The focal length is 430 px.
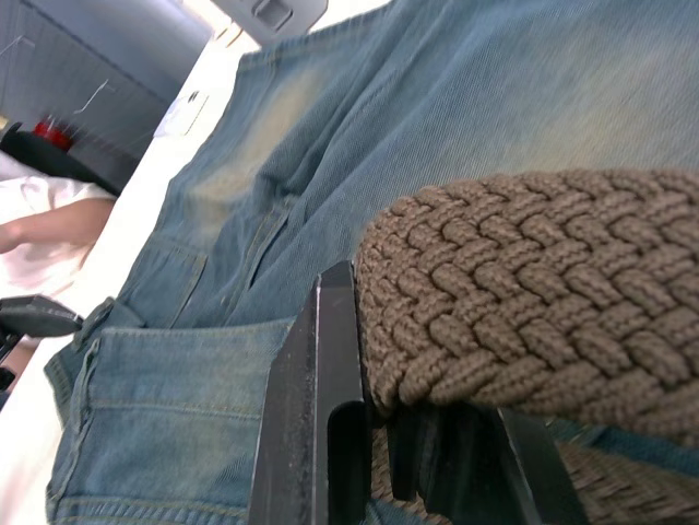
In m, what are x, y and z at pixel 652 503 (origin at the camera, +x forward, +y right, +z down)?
(0.072, 0.052, 0.042)

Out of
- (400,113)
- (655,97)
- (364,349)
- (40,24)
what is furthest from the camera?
(40,24)

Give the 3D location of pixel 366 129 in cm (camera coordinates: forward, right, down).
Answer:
(22.1, 0.9, -6.6)

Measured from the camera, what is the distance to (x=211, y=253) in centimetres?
31.0

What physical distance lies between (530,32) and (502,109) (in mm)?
43

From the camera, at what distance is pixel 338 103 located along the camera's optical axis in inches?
9.96

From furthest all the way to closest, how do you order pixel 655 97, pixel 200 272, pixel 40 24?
pixel 40 24 → pixel 200 272 → pixel 655 97

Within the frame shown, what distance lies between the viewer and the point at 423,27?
23.4cm

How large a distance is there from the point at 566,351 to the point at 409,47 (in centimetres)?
22.4

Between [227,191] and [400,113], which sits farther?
[227,191]

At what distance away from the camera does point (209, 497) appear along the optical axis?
0.578 ft

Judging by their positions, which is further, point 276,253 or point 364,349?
point 276,253

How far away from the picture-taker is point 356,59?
26.1 centimetres

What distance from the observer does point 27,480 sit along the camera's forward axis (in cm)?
39.3

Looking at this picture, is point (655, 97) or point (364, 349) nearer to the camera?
point (364, 349)

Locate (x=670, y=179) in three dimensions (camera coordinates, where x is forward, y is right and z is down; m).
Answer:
(0.056, 0.043, -0.010)

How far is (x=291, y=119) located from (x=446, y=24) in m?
0.141

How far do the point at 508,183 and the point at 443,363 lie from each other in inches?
1.16

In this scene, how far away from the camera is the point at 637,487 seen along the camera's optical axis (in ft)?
0.238

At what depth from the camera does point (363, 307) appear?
0.226ft

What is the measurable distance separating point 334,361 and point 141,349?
0.765ft

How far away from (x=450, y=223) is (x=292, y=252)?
0.144 metres

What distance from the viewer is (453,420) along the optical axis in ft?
0.209
